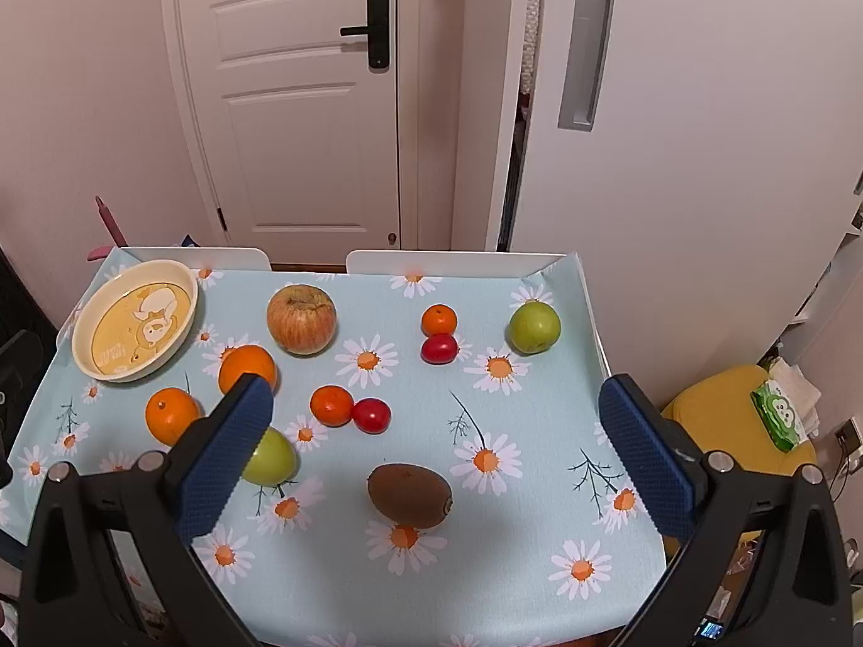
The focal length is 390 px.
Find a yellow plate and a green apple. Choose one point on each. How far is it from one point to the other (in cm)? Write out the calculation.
Yellow plate: pixel (141, 315), depth ≈ 39.4 cm
Green apple: pixel (535, 326), depth ≈ 36.3 cm
Gap across the image ≈ 47.8 cm
Depth gap = 39.4 - 36.3 = 3.1 cm
Distance = √(gap across the image² + depth gap²) = √(47.8² + 3.1²) = 47.9 cm
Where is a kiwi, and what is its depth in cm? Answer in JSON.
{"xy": [409, 493], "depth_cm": 24.6}
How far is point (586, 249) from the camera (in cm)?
54.2
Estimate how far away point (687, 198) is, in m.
0.478
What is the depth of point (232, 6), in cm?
89.5
